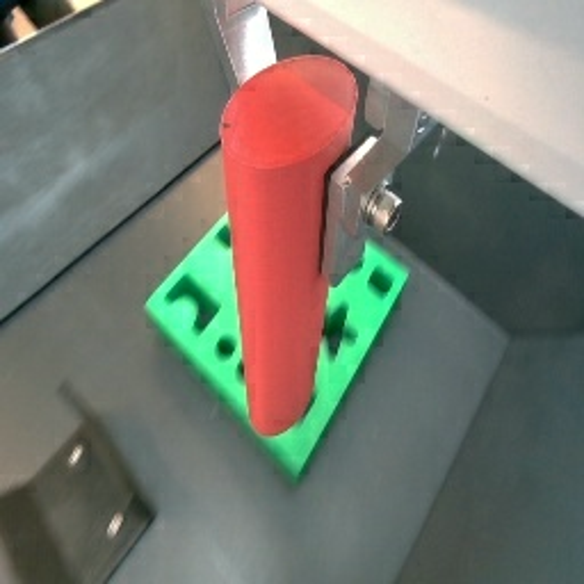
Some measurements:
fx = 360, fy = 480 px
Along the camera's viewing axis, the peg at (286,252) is 129 mm out.
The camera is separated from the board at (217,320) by 413 mm.
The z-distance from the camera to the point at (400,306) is 483 mm.
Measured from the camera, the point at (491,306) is 468 mm away.
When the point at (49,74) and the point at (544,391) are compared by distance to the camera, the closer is the point at (544,391).
